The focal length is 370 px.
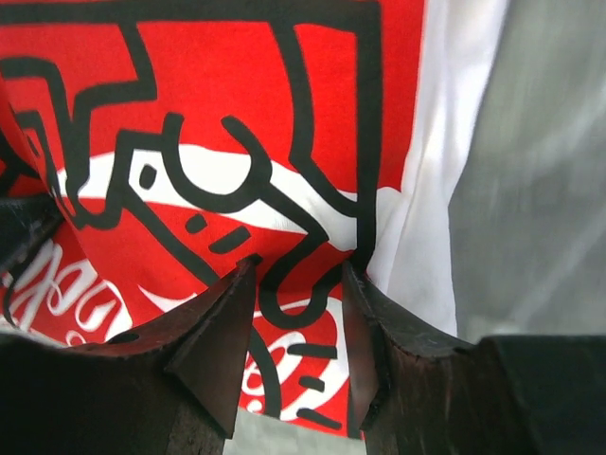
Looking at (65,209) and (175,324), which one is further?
(65,209)

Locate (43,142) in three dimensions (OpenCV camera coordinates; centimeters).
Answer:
(-10.6, -3.3, 14.6)

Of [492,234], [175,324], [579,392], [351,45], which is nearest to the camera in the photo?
[579,392]

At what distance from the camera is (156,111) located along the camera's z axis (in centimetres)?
12.9

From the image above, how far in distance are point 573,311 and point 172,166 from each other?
0.15 m

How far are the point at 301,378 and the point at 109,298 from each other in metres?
0.10

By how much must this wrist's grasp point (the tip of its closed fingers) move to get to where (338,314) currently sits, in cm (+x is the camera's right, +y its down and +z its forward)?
(1.6, 1.7, -0.2)

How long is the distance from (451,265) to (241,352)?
0.265 ft

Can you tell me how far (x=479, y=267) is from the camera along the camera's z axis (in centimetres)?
13.4

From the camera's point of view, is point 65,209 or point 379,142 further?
point 65,209

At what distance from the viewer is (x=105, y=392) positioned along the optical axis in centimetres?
4.9

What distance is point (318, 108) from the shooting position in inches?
4.54

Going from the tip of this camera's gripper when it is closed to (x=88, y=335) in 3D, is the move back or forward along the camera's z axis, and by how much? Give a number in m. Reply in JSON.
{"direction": "forward", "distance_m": 0.035}

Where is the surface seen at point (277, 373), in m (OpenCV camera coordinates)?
(-0.015, 0.066, 0.166)

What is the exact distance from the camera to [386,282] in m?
0.13

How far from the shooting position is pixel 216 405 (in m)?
0.09

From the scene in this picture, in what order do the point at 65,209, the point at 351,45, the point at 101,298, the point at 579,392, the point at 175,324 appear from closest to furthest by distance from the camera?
the point at 579,392 < the point at 175,324 < the point at 351,45 < the point at 65,209 < the point at 101,298

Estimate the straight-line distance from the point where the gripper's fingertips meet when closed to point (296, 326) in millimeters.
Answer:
24

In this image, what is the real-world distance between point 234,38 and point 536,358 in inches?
4.48

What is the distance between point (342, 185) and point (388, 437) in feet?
0.25

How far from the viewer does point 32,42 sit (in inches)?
5.11

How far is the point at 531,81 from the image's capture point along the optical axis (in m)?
0.10

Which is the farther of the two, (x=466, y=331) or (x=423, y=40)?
(x=466, y=331)

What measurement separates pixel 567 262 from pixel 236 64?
12.5cm

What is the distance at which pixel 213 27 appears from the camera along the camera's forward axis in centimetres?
11.2

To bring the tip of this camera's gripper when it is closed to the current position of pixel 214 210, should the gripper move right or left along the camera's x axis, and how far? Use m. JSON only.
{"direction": "left", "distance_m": 0.030}

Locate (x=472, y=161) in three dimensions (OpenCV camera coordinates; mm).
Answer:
(52, -21, 120)
